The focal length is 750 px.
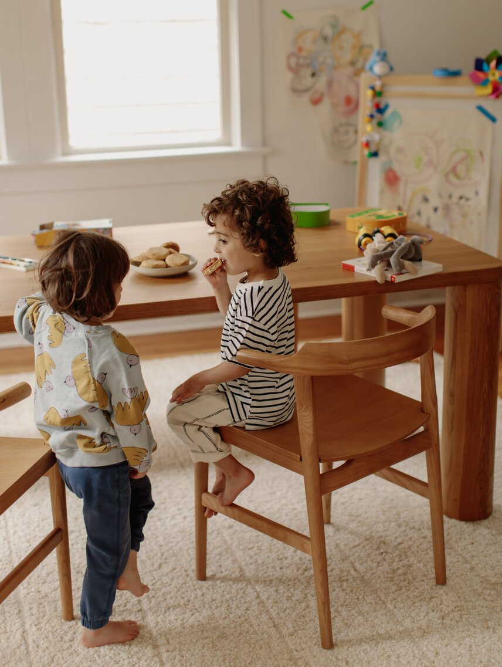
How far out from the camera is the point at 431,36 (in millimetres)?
3783

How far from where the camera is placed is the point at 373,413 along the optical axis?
181 cm

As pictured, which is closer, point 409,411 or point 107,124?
point 409,411

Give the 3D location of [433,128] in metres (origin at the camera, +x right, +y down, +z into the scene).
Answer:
(0.85, -0.95, 3.48)

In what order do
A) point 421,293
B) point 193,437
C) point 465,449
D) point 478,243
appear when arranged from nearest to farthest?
point 193,437
point 465,449
point 478,243
point 421,293

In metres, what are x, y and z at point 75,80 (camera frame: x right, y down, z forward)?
(-0.82, -1.19, 3.52)

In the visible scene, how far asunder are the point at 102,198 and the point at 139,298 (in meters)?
1.99

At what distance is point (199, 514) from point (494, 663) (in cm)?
77

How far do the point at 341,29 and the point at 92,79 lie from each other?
4.02 feet

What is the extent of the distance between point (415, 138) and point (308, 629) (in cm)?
250

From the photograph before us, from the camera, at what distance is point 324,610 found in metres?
1.69

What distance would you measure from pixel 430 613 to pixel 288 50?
2751mm

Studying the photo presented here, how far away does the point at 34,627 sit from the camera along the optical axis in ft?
5.88

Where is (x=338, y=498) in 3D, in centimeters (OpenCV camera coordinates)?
(27, 51, 233)

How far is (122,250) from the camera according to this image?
148 centimetres

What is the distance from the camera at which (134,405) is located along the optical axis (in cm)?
148

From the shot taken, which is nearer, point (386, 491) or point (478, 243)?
point (386, 491)

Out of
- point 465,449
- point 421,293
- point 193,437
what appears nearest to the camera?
point 193,437

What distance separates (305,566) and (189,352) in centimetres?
172

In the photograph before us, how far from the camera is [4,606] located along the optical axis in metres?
1.88

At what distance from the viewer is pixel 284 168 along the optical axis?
3.83 m

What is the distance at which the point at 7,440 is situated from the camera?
5.66 ft
